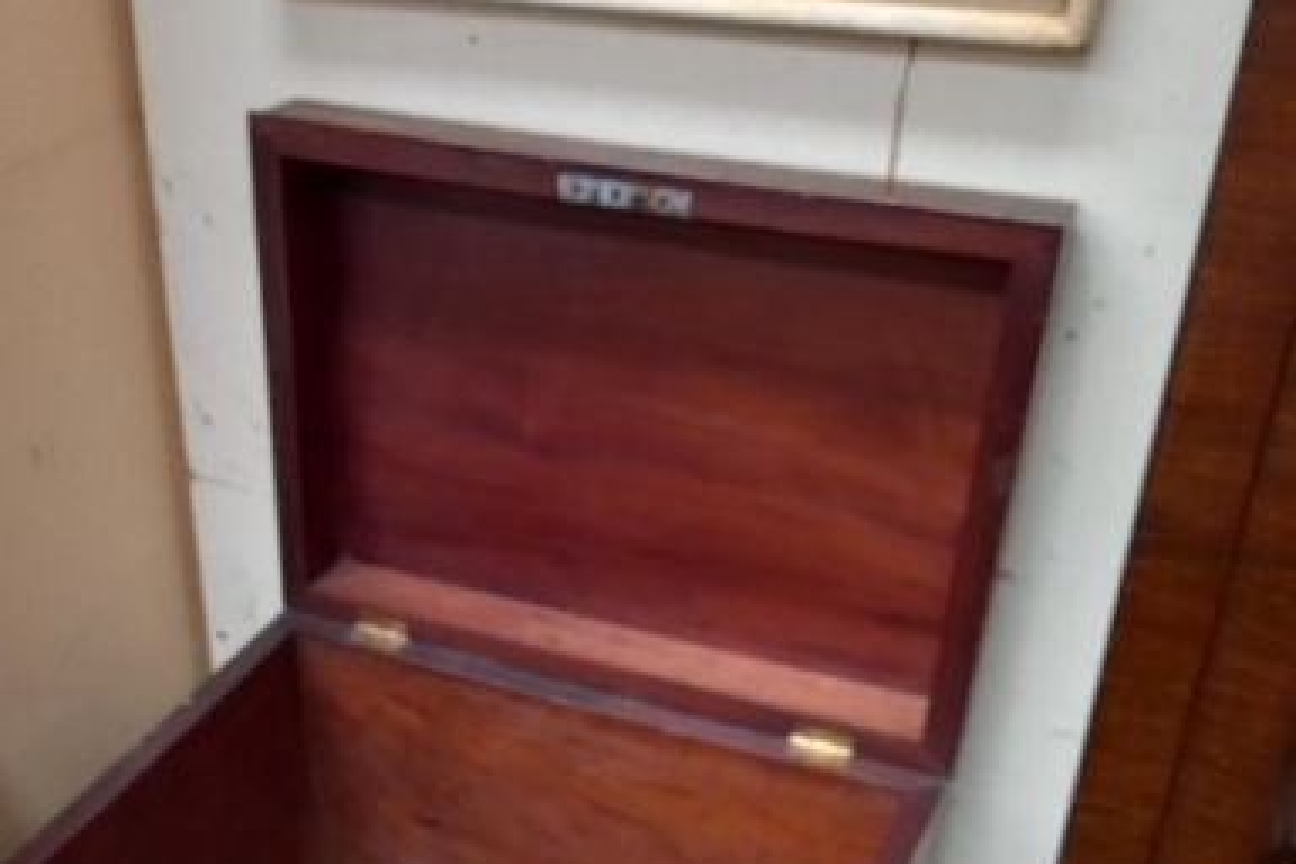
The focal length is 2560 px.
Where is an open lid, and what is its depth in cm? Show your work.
Location: (646, 416)
Edges: (268, 302), (997, 518)
Apparent span = sqrt((997 - 268)^2 + (518 - 302)^2) = 760 px
Actual span ≈ 43.1 cm
Distance = focal length * actual span / apparent span = 2560 * 43.1 / 760 = 145.2 cm
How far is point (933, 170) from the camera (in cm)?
131.0
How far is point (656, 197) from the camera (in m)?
1.342
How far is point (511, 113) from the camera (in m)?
1.395
